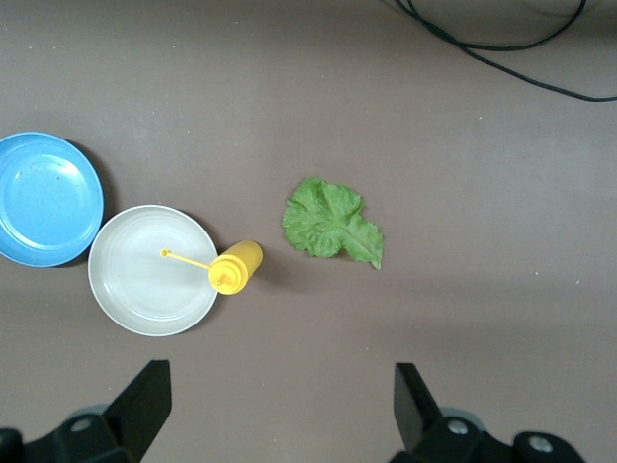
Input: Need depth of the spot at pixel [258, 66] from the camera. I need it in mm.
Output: About 557 millimeters
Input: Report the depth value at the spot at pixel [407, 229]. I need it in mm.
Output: About 575 millimeters
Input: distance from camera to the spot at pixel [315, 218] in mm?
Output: About 564 millimeters
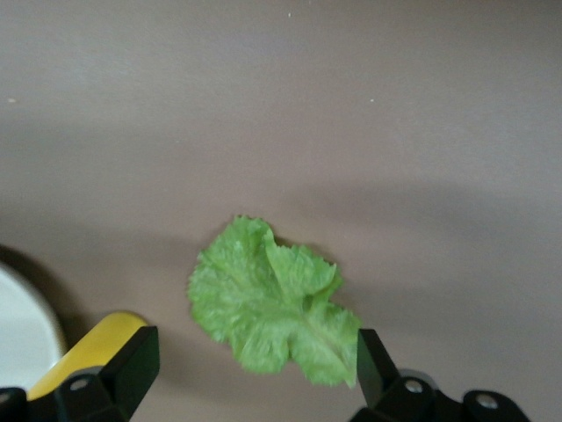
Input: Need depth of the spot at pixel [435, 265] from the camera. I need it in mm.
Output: About 273 millimeters
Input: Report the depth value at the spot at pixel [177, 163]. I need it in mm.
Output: About 262 millimeters
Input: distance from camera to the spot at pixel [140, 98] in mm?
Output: About 252 millimeters
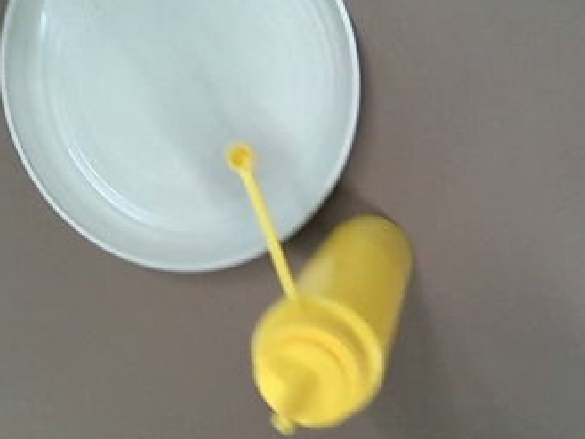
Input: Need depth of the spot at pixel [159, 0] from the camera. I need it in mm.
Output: About 365 millimeters
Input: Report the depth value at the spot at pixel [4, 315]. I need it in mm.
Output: About 445 millimeters
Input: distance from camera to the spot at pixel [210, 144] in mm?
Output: About 378 millimeters
